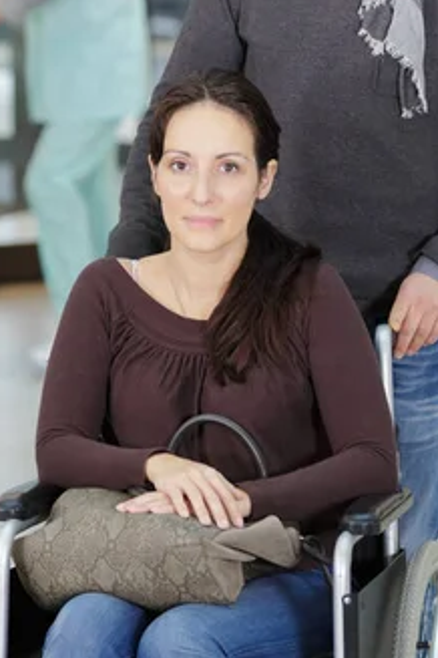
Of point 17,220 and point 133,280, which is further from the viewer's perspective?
point 17,220

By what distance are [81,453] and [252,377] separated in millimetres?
200

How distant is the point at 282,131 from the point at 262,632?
77 centimetres

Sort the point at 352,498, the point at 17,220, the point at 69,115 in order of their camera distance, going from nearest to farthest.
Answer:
the point at 352,498 → the point at 69,115 → the point at 17,220

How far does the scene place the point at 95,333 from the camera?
3612mm

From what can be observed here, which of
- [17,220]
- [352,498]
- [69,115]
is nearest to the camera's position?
[352,498]

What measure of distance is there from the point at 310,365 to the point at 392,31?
44 centimetres

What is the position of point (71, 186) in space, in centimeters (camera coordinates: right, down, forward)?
(-38, -37, 858)

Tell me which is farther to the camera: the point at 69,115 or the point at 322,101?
the point at 69,115

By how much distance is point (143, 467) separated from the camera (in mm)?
3521

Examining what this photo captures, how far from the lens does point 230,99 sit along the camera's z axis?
142 inches

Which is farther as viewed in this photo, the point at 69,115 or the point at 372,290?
the point at 69,115

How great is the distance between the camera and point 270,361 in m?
3.58

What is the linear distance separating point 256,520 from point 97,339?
28 centimetres

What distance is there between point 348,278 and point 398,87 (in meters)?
0.25

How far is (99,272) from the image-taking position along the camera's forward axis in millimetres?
3657

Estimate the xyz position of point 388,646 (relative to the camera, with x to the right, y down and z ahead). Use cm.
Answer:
(18, 33, 353)

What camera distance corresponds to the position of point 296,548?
3.46 meters

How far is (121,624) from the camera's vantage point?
3.38m

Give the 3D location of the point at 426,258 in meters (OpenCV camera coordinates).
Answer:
(0.24, -0.08, 3.86)

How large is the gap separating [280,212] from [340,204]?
3.2 inches

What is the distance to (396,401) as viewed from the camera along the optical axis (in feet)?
13.0

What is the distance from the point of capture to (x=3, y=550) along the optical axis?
3375 mm
